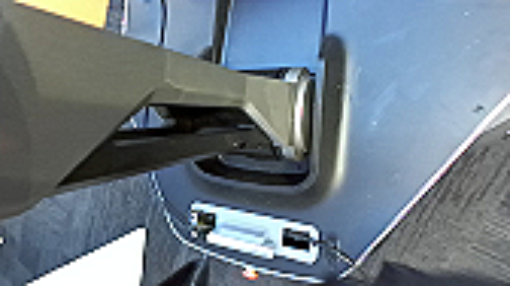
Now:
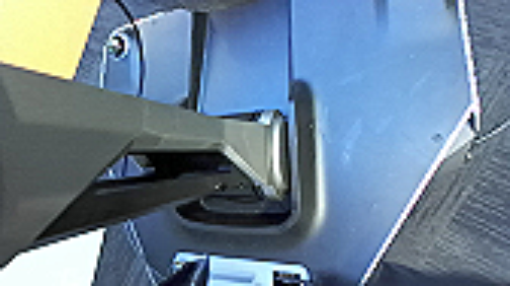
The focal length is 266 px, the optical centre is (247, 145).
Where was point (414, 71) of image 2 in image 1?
[457, 32]
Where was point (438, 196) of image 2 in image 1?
[485, 177]
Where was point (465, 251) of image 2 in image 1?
out of view
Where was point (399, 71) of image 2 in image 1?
[439, 34]
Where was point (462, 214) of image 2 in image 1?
out of view
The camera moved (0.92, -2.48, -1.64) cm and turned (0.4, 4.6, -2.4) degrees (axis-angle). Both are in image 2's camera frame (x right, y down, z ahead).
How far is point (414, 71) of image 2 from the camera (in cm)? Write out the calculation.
Match in image 1: (457, 32)
Lens distortion: small
With the camera's turn undone = (457, 32) rotated by (-0.4, -4.6, 2.4) degrees = (428, 48)
Parallax in y = 48 - 71 = -23 px
Pixels from centre = 48 - 145 = -97 px
Depth = (focal length · move down - pixels from centre · move ahead) / parallax = (266 · (-2.48) - (-97) · (-1.64)) / (-23) = (-659.68 - 159.08) / (-23) = -818.76 / (-23) = 35.6 cm
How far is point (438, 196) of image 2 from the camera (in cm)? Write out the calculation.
Match in image 1: (485, 177)
Lens distortion: small
With the camera's turn undone = (485, 177) rotated by (-0.4, -4.6, 2.4) degrees = (448, 186)
Parallax in x = 448 - 438 = 10 px
Pixels from centre = 448 - 247 = 201 px
Depth = (focal length · move right - pixels from centre · move ahead) / parallax = (266 · 0.92 - 201 · (-1.64)) / 10 = (244.72 - (-329.64)) / 10 = 574.36 / 10 = 57.4 cm
